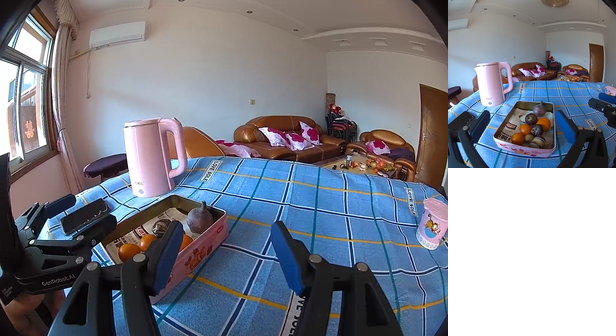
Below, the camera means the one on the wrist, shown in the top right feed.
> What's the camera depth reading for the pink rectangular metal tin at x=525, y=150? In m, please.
roughly 0.124 m
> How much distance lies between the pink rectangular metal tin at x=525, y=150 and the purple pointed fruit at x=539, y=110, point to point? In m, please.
roughly 0.158 m
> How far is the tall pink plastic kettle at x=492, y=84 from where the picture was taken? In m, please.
roughly 0.335 m
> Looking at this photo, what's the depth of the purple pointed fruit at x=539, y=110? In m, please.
roughly 0.270 m
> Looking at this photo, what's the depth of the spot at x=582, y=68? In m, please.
roughly 3.242 m
